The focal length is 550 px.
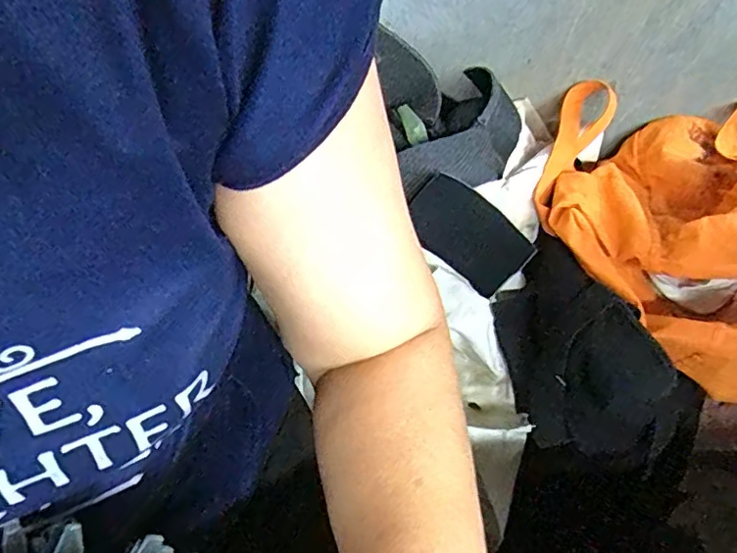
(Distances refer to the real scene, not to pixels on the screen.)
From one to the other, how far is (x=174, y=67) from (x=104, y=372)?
123mm

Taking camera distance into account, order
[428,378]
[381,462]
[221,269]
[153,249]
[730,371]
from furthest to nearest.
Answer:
[730,371] > [428,378] > [381,462] > [221,269] > [153,249]

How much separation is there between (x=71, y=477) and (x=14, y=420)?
0.04 metres

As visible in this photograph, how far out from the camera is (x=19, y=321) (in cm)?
18.7

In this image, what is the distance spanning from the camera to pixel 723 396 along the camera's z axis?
49.9 cm

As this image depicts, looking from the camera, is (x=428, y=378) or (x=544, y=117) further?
(x=544, y=117)

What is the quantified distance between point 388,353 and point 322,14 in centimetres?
16.3

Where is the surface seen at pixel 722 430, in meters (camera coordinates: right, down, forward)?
(0.345, 0.150, 0.539)

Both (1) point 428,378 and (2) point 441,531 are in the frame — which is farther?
(1) point 428,378

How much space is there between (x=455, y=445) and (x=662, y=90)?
0.51 metres

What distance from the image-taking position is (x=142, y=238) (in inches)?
7.37

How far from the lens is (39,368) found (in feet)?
0.66

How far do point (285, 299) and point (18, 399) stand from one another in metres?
0.11

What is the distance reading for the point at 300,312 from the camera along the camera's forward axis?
0.830ft

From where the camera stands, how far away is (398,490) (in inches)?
9.22

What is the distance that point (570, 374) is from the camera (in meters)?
0.47

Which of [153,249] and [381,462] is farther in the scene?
[381,462]

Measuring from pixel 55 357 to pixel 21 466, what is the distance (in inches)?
2.02

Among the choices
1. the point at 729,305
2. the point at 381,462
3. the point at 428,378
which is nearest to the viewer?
the point at 381,462

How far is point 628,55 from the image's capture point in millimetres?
548

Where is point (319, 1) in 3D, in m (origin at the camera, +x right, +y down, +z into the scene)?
(-0.015, -0.083, 0.167)

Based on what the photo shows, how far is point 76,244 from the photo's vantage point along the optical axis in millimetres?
180

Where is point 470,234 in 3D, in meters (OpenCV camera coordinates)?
(0.092, -0.038, 0.499)
